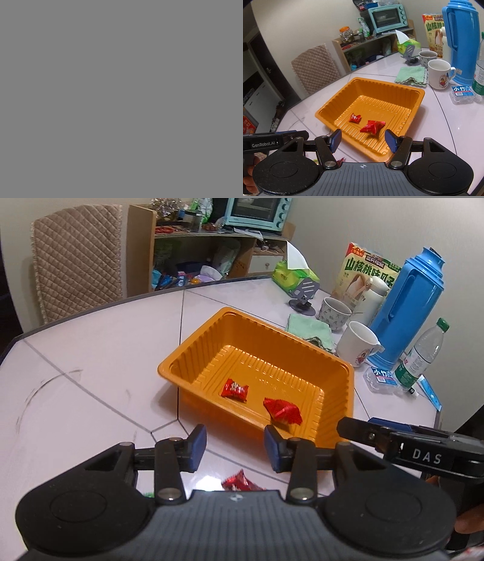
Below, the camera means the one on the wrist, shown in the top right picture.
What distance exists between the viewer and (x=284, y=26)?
832 millimetres

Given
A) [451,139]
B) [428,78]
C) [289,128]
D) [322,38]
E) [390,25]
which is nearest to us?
[451,139]

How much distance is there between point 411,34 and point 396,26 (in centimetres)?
21.7

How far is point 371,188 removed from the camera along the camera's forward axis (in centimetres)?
4.0

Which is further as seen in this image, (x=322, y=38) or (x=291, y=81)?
(x=291, y=81)

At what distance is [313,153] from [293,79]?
127.5 centimetres

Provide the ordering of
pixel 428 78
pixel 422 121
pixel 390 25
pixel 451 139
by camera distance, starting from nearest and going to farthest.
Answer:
pixel 451 139 → pixel 422 121 → pixel 428 78 → pixel 390 25

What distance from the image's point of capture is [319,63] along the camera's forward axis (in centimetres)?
105.5

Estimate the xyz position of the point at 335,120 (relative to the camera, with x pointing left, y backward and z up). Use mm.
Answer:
(100, -386, -56)

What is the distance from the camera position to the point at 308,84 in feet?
3.654

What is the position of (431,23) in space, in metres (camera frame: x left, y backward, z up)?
(-0.334, -0.366, 0.393)

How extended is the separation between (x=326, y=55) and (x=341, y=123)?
0.922 metres

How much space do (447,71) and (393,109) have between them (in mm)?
221

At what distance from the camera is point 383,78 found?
19.14 inches

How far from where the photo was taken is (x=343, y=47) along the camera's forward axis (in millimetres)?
967

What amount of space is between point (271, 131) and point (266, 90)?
1159 mm

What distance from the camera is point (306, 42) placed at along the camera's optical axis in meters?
1.049

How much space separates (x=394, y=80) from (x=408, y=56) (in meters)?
0.160

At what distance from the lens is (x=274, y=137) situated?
111mm

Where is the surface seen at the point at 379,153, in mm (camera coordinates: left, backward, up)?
(-38, -252, -119)

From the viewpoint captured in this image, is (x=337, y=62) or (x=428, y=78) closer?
(x=428, y=78)

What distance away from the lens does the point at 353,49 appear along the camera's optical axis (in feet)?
4.293

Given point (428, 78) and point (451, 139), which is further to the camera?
point (428, 78)
